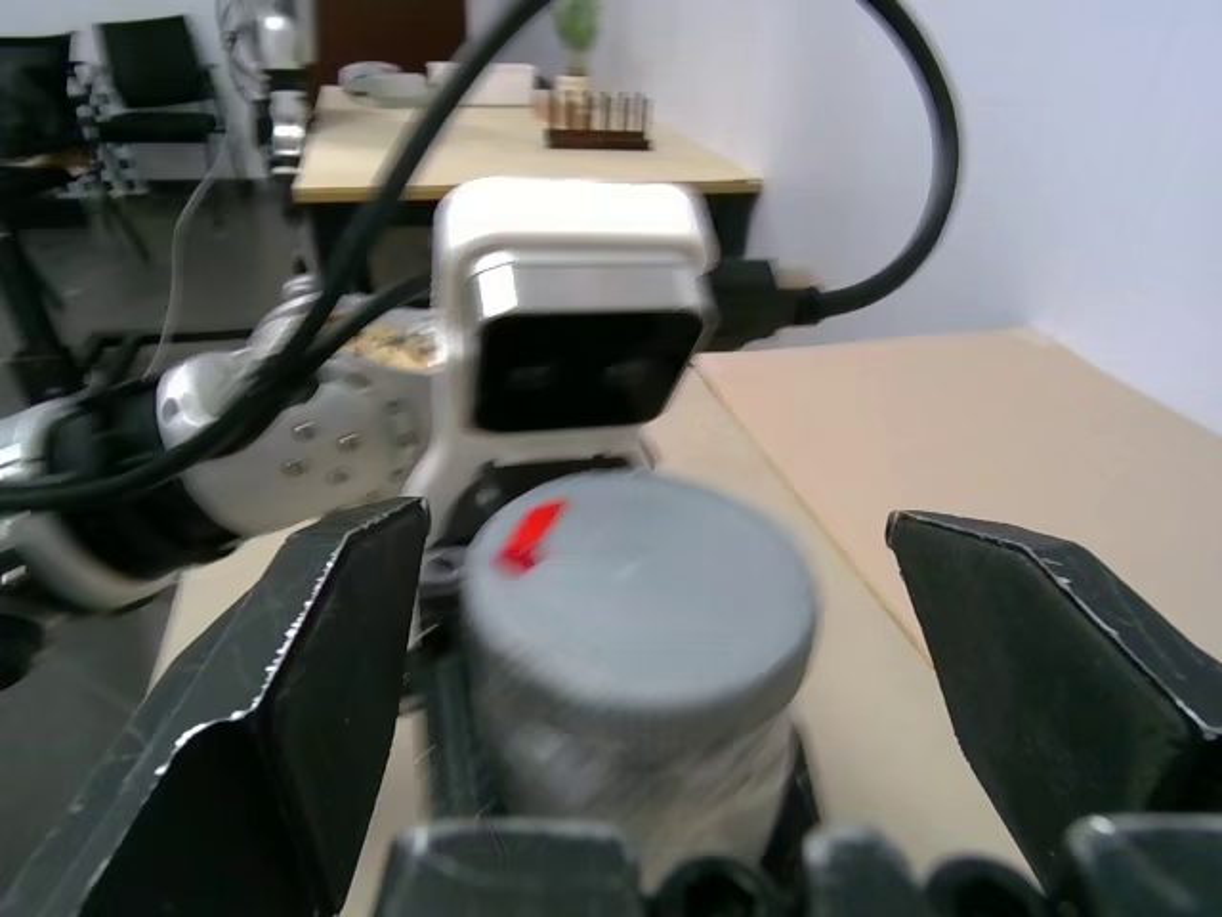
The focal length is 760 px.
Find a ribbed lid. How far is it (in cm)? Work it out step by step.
Pixel: (652, 612)
Edges: (464, 590), (814, 623)
Apparent size = √((814 − 464)² + (623 − 590)²) = 352 px
Physical size ≈ 4.7 cm
Distance from the camera = focal length × physical size ÷ apparent size = 760 × 4.7 ÷ 352 = 10.1 cm
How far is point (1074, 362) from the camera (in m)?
0.741
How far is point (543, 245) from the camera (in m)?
0.128
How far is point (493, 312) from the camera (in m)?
0.122
